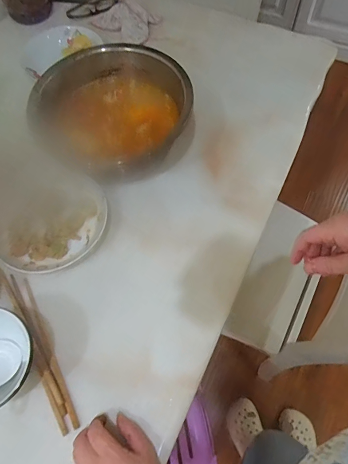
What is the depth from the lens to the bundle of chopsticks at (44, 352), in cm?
51.2
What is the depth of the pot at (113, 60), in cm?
64.4
